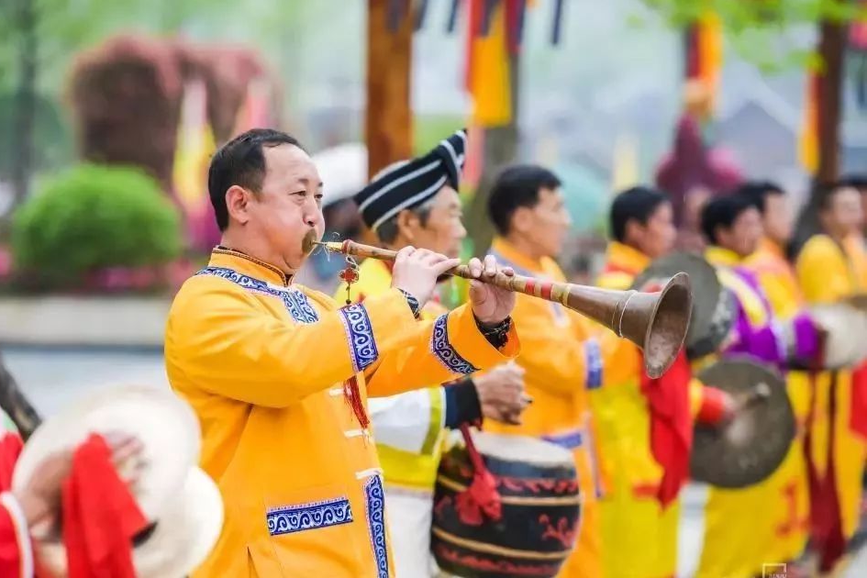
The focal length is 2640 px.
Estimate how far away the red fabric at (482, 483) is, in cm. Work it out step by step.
Edge pixels: (470, 427), (470, 524)
Actual size ≈ 30.2 cm
Apparent size = 524 − 427 = 97 px
Distance = focal length × actual size ÷ apparent size = 2640 × 30.2 ÷ 97 = 821.9 cm
